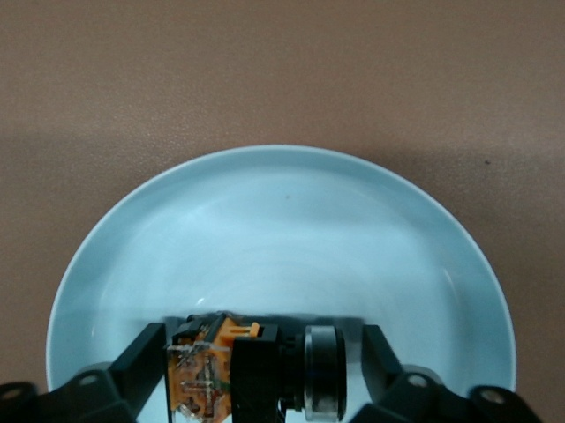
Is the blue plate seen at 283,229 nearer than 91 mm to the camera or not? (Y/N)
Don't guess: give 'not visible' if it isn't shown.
N
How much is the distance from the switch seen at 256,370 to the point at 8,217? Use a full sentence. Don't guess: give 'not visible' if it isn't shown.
The real-world distance between the switch seen at 256,370 and the point at 8,217 is approximately 127 mm.
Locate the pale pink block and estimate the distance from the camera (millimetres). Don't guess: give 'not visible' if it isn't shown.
not visible
